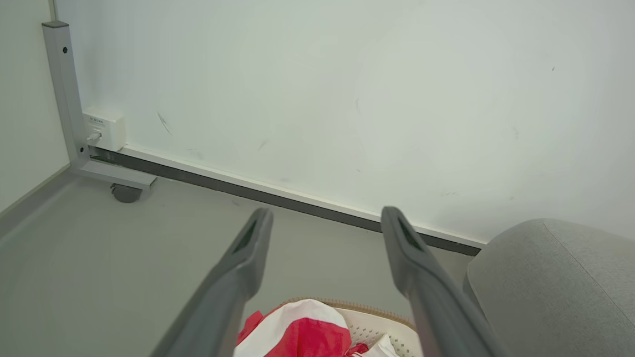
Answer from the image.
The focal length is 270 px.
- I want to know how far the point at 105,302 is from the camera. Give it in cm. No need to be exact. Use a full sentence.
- The point at 105,302 is at a depth of 48 cm.
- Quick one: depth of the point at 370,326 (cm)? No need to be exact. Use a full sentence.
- The z-distance from the camera to the point at 370,326 is 47 cm.
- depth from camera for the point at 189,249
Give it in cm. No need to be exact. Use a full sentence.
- The range from the camera to the point at 189,249 is 63 cm.
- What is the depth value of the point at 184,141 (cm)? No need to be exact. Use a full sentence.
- By my estimate, the point at 184,141 is 75 cm from the camera.
